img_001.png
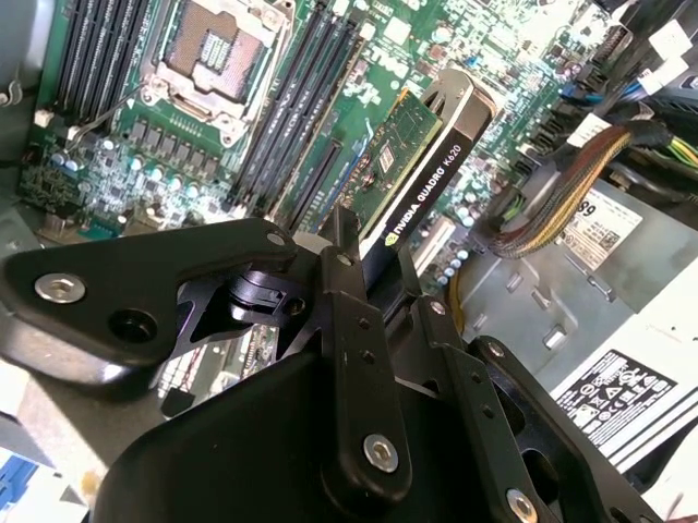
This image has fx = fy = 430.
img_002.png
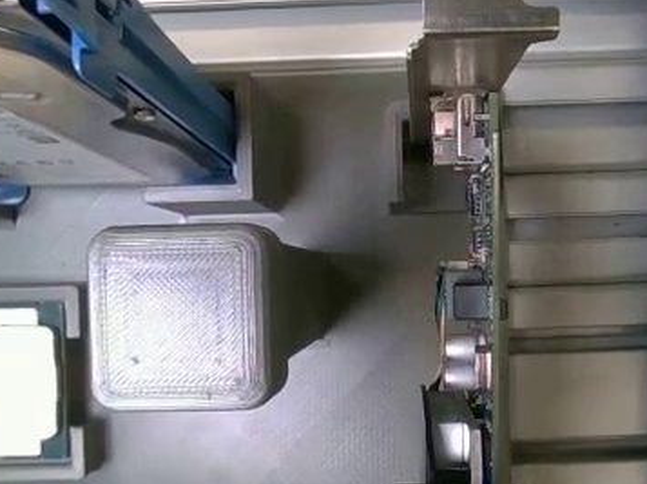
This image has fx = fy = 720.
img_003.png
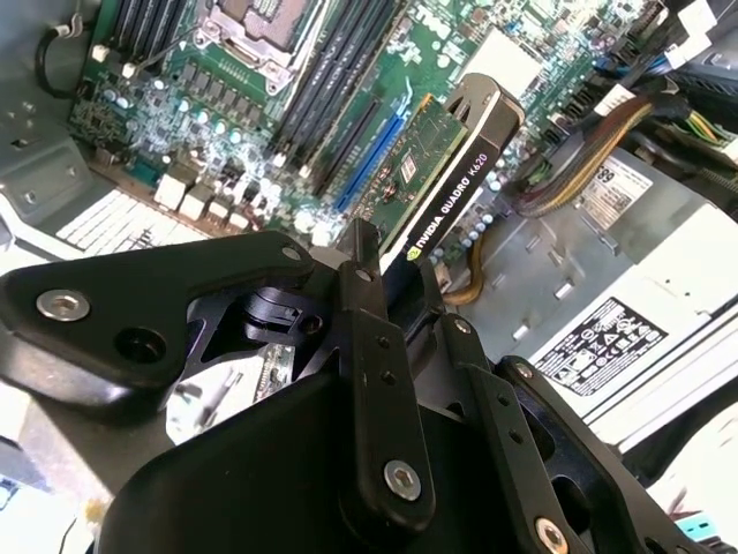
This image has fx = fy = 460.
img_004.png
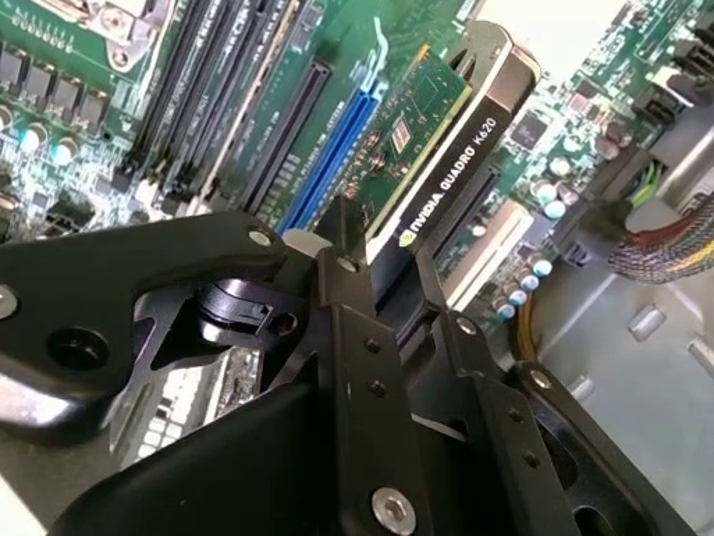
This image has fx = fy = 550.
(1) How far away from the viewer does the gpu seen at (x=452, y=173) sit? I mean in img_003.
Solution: Its depth is about 141mm.
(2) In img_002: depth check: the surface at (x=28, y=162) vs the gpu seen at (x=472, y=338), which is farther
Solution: The surface at (x=28, y=162) lies farther out.
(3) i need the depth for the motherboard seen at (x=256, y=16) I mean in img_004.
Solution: About 199mm from the camera.
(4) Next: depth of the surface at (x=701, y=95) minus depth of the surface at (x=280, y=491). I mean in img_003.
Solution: Roughly 230mm farther from the camera.
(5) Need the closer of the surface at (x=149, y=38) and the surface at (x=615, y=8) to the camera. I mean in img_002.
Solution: The surface at (x=149, y=38) is closer to the camera.
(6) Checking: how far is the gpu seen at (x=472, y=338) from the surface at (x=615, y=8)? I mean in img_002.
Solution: Somewhere around 154mm.
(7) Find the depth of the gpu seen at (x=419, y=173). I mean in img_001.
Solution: It's 125mm away.
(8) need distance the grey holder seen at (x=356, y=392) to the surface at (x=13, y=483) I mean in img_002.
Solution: approx 124mm
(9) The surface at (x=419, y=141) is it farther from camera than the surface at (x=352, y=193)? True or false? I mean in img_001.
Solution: False.
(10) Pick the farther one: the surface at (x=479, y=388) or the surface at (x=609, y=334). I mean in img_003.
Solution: The surface at (x=609, y=334) lies farther out.
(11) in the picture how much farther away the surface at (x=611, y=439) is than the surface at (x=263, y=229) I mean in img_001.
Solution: 134mm behind.
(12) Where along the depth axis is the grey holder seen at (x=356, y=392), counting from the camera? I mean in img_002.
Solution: 247mm from the camera.
